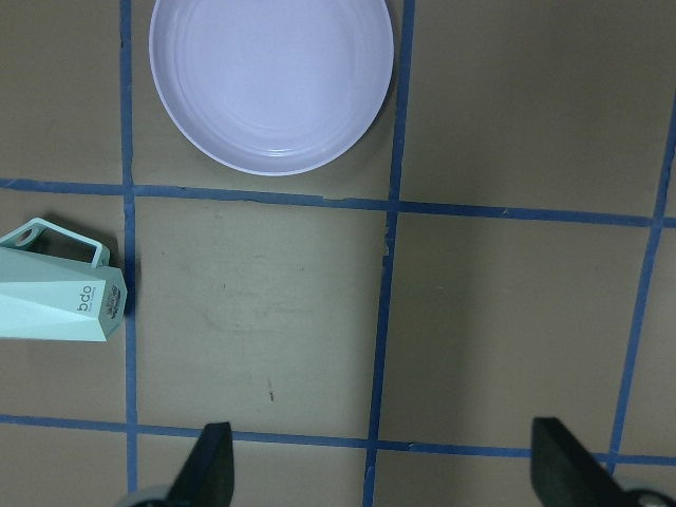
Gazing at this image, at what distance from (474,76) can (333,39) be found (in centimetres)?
12.6

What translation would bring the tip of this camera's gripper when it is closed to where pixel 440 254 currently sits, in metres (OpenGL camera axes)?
(0.080, 0.059, -0.293)

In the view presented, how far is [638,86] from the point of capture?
42.3 centimetres

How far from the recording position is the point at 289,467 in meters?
0.496

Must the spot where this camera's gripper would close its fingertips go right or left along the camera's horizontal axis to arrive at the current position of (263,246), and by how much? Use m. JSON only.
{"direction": "left", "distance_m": 0.084}

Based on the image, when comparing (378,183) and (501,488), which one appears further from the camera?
(501,488)

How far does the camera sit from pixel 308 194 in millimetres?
445

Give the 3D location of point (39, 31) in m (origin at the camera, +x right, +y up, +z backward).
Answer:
(-0.261, 0.195, -0.422)

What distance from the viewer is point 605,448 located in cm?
48.7

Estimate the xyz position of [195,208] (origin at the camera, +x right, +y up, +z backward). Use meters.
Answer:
(-0.133, 0.043, -0.449)

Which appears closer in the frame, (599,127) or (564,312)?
(599,127)

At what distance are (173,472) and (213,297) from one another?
192 mm

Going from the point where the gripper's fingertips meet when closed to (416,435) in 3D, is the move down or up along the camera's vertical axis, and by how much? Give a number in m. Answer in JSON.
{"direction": "down", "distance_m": 0.122}

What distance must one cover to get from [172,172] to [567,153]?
0.354 m

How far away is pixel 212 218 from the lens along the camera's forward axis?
450 mm

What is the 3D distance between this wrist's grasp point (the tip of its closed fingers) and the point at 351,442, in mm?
354

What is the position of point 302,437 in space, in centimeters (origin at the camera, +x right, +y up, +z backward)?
(-3.8, -18.2, -49.0)

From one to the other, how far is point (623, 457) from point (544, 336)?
0.156 meters

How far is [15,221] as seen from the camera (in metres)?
0.454

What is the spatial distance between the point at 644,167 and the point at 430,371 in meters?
0.268

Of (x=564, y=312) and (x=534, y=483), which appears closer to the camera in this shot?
(x=534, y=483)

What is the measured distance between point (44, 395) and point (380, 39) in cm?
46.3

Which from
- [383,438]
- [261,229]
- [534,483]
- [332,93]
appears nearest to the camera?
[534,483]

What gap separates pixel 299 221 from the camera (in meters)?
0.449

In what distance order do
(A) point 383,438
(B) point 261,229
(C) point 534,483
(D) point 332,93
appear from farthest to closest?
(A) point 383,438 > (B) point 261,229 > (D) point 332,93 > (C) point 534,483

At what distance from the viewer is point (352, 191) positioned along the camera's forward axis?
444mm

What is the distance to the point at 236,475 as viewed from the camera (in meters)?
0.499
